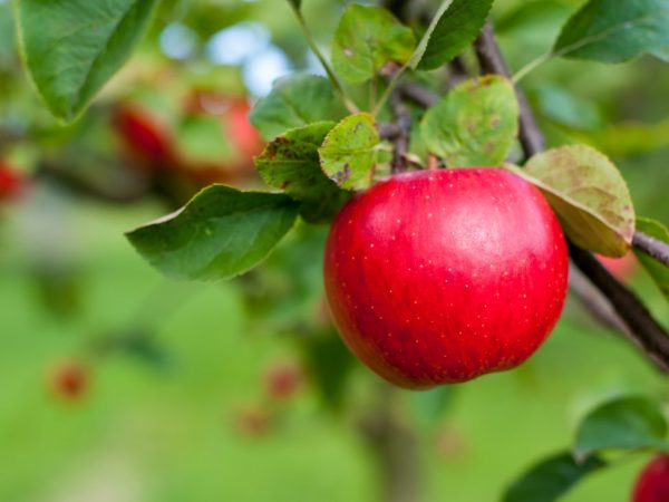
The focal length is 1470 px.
The camera sees the red apple at pixel (445, 273) at a depth of 0.457 m.
The distance between the lens and the green leaf at pixel (216, 232) is 0.492 m.
The camera is separated from point (532, 250) by 0.466 m.
The distance from the camera to point (476, 351) is 0.466 m.
Measured from the camera, point (564, 190) is 0.486 m away.
